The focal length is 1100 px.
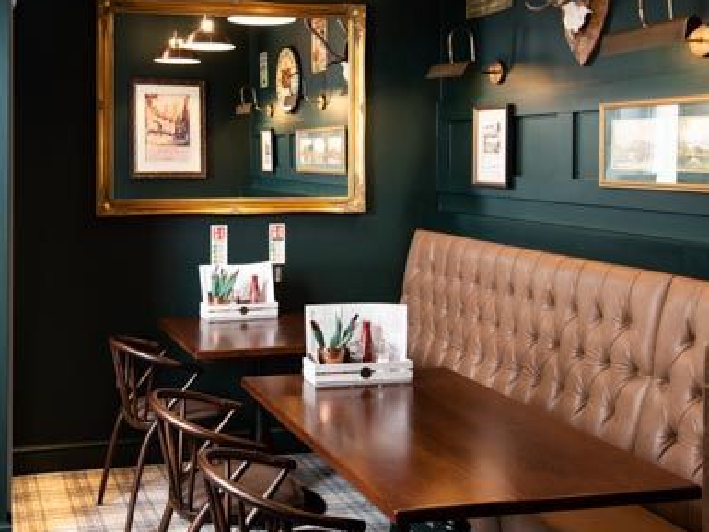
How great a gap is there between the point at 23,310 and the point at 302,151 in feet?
5.34

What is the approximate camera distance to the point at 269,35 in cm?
559

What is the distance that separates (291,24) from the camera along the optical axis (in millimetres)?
5616

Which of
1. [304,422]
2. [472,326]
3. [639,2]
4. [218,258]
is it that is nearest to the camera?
[304,422]

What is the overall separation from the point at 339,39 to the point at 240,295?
149 centimetres

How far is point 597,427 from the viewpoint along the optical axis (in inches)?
145

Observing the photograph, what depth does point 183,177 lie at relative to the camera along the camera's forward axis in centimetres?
547

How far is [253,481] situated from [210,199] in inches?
86.4

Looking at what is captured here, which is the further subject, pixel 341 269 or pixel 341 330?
pixel 341 269

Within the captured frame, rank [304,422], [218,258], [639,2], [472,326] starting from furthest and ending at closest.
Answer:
[218,258] > [472,326] > [639,2] > [304,422]

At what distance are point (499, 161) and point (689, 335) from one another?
1.91m

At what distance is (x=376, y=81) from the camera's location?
5799 millimetres

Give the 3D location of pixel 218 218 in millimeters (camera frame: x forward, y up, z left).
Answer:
(5554, 244, 694)

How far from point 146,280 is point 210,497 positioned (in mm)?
2923

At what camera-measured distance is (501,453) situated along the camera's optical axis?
285 cm

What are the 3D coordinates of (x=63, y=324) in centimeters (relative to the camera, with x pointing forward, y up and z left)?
(535, -29, 143)

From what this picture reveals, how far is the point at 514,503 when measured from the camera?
246 centimetres

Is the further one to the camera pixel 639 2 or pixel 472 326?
pixel 472 326

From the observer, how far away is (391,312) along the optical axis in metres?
3.66

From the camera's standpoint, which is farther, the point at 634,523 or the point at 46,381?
the point at 46,381

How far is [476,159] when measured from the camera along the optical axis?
17.5 ft

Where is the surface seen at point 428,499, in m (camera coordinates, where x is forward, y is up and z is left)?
(2.46, -0.52, -0.16)

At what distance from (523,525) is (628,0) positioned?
1948mm
